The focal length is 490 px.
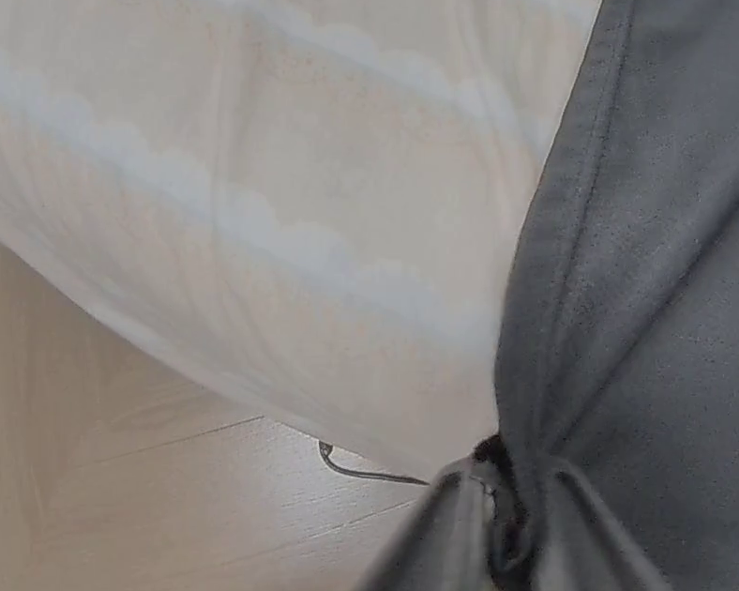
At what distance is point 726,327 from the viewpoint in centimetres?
13.4

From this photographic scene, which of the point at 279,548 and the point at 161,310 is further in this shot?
the point at 279,548

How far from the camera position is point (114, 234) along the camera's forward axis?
0.17 m

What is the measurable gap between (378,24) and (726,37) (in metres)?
0.16

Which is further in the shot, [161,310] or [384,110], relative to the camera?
[161,310]

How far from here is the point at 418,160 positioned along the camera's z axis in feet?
0.52

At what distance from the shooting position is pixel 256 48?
0.558ft

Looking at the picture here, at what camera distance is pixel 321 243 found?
6.13 inches

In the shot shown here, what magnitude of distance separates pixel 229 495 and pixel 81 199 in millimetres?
453

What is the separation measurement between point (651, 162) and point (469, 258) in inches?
2.89

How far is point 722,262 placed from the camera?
14.0cm

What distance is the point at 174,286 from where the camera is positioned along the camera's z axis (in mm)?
173

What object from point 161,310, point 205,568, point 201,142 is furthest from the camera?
point 205,568

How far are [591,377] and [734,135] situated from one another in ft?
0.36

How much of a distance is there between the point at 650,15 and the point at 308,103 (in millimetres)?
156

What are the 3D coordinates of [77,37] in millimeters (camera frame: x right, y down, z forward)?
(-125, -97, 174)

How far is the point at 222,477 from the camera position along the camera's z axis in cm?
54.9

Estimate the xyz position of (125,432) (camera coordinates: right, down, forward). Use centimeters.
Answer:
(-28.6, 16.1, 56.0)

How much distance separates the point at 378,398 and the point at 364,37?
0.13 metres

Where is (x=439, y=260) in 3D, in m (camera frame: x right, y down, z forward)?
(0.022, -0.011, 0.152)

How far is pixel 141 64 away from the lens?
0.557ft

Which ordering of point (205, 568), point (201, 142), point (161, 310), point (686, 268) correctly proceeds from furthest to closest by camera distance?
point (205, 568)
point (161, 310)
point (201, 142)
point (686, 268)

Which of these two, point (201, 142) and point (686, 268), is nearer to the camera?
point (686, 268)
